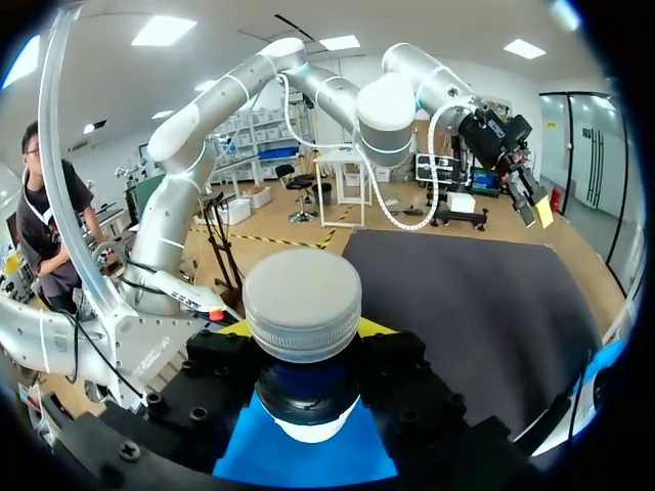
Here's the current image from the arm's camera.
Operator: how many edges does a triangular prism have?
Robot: nine edges
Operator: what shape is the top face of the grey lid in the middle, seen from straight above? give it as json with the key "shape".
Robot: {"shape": "circle"}
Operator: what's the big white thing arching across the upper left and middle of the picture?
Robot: it's a white robot arm.
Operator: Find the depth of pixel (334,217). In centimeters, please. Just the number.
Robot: 250.5
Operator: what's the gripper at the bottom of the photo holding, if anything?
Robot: a bottle or jar with a grey lid
